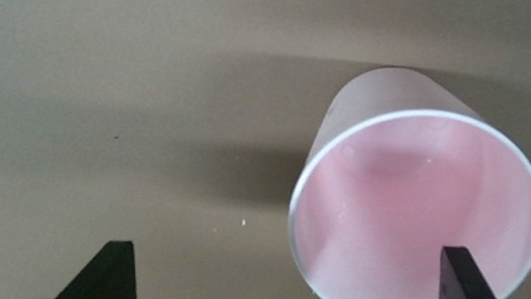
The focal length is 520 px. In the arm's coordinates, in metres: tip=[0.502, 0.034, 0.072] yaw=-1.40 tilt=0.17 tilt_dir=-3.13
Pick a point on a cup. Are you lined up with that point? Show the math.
Cup: pixel (407, 176)
Where the gripper would land: (303, 167)
Offset right in the image ~ 0.049 m
Offset up in the image ~ -0.004 m
Image right, in the arm's axes = (cos(yaw), sin(yaw)) = (cos(-1.40), sin(-1.40)) = (0.170, -0.985)
Image up, in the arm's axes = (-sin(yaw), cos(yaw)) = (0.985, 0.170)
Move = offset right * image right + offset up * image up = 0.049 * (0.170, -0.985) + (-0.004) * (0.985, 0.170) = (0.004, -0.049) m
Target = tip + move = (0.502, 0.034) + (0.004, -0.049) = (0.506, -0.015) m
Length of the move = sqrt(0.004**2 + (-0.049)**2) = 0.049 m
Lined up (within 0.02 m)? 0.049 >= 0.02, so no
